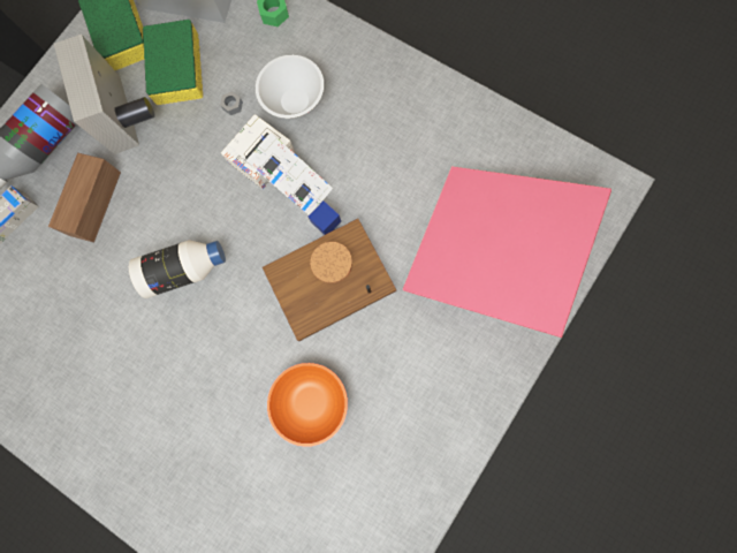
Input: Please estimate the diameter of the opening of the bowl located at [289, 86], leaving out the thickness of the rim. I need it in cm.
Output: 8.2
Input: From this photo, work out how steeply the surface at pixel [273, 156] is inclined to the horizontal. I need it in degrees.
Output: 25
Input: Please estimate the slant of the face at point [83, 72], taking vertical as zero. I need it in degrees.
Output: 90
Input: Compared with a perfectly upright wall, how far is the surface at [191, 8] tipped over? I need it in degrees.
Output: 0
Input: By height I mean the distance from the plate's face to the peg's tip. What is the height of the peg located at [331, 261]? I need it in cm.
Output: 0.9
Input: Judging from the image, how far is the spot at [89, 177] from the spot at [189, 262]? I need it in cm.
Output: 18.2
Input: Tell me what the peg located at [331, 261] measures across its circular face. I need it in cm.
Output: 5.2
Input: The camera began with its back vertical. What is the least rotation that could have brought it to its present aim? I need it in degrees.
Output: 78
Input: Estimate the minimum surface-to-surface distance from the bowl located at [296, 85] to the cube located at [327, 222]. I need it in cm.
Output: 11.4
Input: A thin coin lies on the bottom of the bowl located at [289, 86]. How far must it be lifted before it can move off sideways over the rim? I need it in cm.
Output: 3.7
